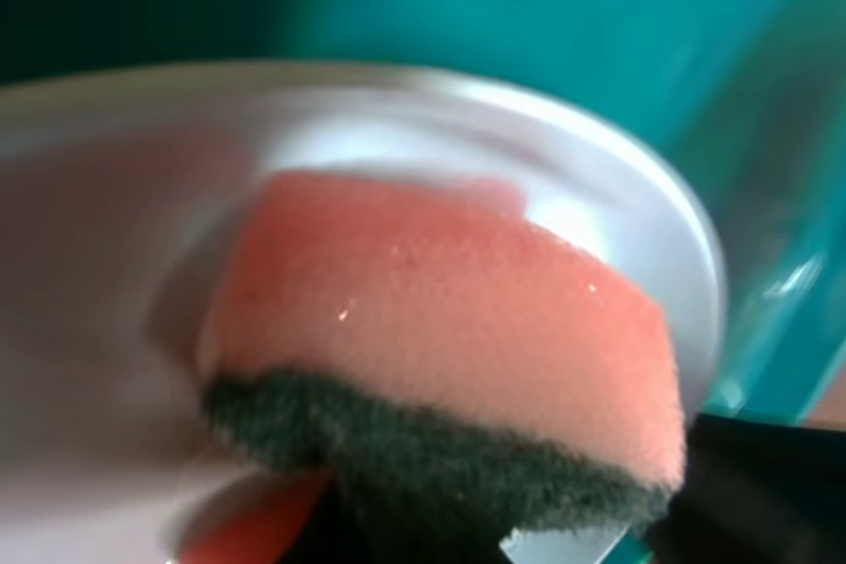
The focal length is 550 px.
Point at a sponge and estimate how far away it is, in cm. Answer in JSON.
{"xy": [436, 362], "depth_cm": 7.4}
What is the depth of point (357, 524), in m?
0.064
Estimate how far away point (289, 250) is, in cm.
7.3
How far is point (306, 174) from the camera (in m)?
0.073
